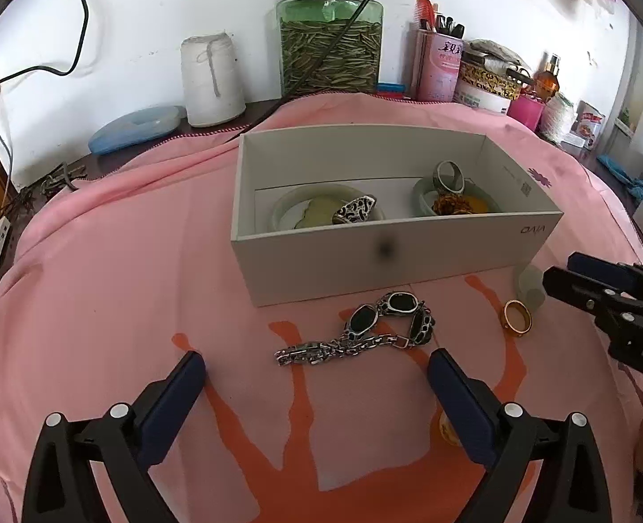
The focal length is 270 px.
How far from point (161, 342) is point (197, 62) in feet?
0.923

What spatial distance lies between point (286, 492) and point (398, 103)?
35.9 centimetres

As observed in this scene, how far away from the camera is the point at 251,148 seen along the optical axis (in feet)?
0.515

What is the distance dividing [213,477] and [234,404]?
1.36 inches

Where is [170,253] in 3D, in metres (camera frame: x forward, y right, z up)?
(0.150, -0.093, 0.006)

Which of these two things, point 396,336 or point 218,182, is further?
point 218,182

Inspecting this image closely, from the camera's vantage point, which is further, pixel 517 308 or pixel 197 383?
pixel 517 308

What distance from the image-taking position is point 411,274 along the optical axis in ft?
0.431

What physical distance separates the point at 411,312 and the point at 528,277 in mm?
97

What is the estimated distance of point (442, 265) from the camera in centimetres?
13.1

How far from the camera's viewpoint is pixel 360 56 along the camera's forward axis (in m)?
0.238

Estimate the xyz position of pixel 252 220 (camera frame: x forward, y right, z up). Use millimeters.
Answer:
(148, -38, 23)

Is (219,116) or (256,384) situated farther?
(219,116)

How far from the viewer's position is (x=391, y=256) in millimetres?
117

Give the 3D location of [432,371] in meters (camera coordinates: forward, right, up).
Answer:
(0.103, 0.048, -0.046)

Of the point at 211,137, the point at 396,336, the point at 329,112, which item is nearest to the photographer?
the point at 396,336

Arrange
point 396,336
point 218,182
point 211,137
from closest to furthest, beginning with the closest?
point 396,336, point 218,182, point 211,137

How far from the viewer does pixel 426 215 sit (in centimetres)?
16.1

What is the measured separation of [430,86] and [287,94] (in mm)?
196

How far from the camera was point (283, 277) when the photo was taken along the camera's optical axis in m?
0.114

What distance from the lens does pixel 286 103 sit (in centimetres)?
23.3

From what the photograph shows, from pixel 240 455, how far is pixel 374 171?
18.9cm

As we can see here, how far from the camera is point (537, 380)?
10.1 cm
